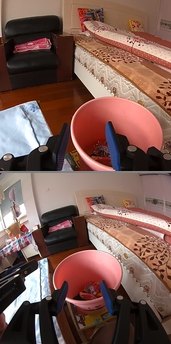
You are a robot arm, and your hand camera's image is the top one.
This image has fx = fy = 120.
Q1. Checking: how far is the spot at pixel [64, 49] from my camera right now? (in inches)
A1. 49.0

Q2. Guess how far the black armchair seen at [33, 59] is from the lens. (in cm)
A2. 117.2

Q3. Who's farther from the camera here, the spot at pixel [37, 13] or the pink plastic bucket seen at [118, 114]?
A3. spot at pixel [37, 13]

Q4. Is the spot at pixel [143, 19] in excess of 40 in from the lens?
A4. yes

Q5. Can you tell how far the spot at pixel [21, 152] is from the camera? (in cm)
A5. 21.3

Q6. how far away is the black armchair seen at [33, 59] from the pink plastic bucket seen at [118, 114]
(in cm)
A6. 109.4

